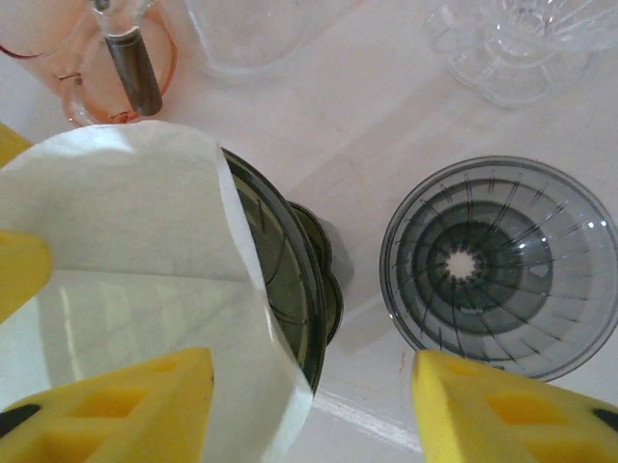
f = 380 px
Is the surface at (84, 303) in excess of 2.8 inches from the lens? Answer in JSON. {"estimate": true}
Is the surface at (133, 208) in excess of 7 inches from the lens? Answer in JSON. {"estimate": false}
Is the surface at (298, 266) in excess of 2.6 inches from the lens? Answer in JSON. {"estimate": true}
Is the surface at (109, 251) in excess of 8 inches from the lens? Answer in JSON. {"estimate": false}
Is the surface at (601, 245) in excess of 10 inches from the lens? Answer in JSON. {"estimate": false}
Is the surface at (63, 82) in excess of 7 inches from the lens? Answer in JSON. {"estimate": true}
